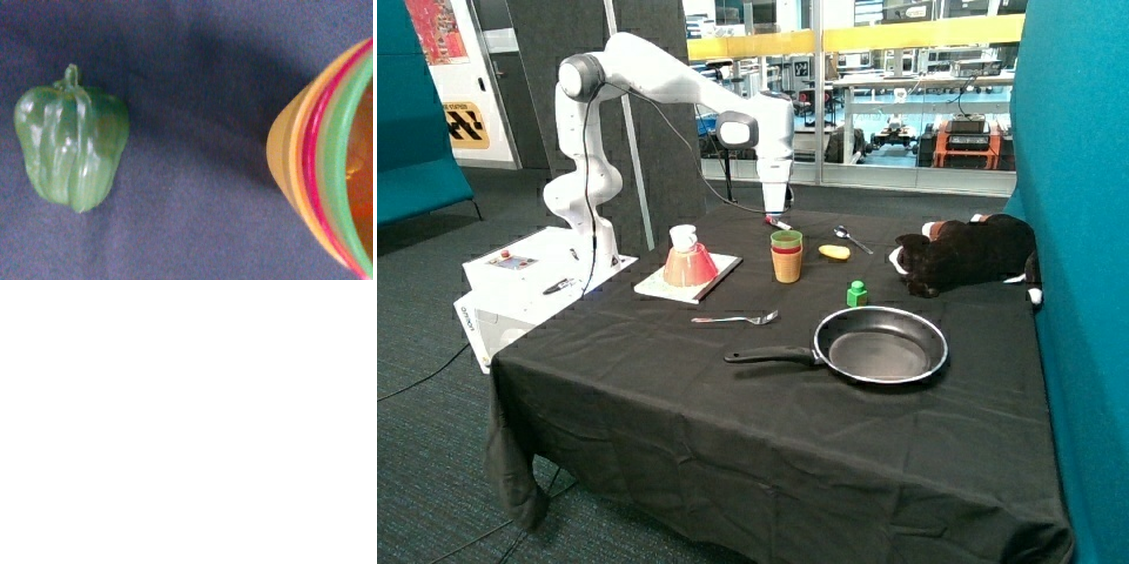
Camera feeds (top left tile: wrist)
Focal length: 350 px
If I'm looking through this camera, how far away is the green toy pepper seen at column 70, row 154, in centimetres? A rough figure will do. 15
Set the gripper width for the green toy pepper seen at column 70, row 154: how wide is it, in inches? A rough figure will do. 2
